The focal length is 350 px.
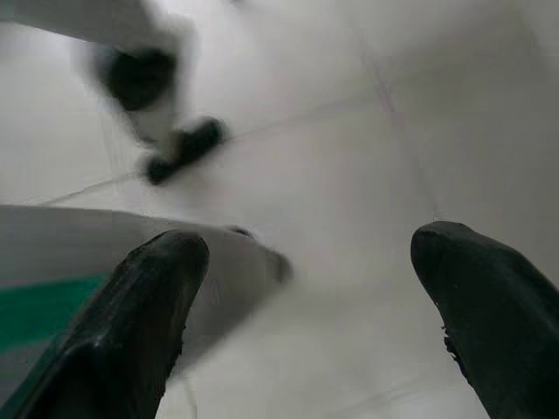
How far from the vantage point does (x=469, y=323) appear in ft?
0.247

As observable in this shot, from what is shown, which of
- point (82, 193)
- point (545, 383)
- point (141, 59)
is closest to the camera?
point (545, 383)

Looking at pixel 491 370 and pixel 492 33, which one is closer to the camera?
pixel 491 370

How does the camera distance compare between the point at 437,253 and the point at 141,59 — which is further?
the point at 141,59

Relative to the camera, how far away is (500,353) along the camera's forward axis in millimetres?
66

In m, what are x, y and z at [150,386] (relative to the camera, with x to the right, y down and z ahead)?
(-0.026, 0.036, 0.069)

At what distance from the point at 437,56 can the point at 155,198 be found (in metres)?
0.734

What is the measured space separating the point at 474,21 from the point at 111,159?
0.929 m

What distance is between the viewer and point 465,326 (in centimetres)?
7.7

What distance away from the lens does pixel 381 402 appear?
1.993ft

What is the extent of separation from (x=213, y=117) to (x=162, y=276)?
654mm

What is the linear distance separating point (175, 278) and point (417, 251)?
0.065 meters

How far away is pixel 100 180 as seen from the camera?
679 millimetres

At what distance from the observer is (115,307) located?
0.062 metres

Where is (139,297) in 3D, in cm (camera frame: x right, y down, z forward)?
(-2.6, 1.8, 6.5)

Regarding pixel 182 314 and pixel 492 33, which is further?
pixel 492 33

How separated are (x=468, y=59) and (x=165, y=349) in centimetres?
101.2

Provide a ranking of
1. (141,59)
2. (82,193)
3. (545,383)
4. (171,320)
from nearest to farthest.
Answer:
(545,383) → (171,320) → (141,59) → (82,193)

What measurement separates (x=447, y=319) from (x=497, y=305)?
0.070 ft

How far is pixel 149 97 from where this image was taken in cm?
35.6

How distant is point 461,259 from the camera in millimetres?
78

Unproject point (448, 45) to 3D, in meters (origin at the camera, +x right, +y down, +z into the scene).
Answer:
(0.419, -0.391, 0.860)

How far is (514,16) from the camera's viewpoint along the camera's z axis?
2.928 feet
